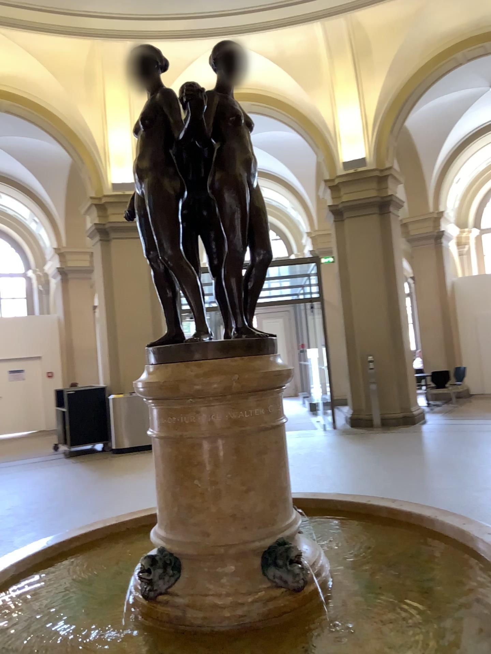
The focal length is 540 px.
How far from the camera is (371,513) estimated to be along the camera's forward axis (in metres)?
2.39

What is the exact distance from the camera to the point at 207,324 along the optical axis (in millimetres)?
1895

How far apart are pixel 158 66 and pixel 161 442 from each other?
3.95 feet

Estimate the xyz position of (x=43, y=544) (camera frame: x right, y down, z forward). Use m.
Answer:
(-0.82, 0.89, 2.21)

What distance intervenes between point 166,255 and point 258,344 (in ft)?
1.32

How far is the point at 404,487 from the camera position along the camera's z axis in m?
2.56

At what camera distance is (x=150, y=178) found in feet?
5.61

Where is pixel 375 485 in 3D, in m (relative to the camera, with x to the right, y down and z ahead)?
(0.63, 0.79, 2.67)

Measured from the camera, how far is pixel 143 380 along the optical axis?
1684mm

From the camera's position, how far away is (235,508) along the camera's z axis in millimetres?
1602

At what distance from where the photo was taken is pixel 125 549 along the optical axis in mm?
2367

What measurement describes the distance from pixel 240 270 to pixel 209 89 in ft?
2.04

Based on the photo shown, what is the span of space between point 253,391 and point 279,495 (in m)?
0.34

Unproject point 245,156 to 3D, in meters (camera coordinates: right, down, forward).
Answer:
(0.00, -0.55, 1.75)

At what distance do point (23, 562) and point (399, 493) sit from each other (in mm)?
1594

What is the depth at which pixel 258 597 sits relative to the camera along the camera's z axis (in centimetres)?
151

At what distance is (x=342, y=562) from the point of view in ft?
6.63

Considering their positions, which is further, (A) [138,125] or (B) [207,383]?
(A) [138,125]

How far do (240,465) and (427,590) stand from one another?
755mm
